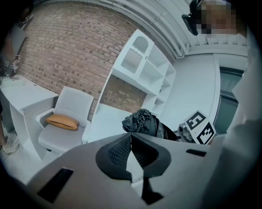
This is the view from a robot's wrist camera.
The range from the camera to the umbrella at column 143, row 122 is 13.6 centimeters.
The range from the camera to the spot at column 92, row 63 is 66.6 centimeters.
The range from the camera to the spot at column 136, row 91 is 106.2 centimeters.
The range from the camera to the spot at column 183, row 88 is 102.5 centimeters.
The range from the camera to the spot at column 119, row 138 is 8.4 centimeters.
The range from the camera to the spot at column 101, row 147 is 5.9 centimeters.
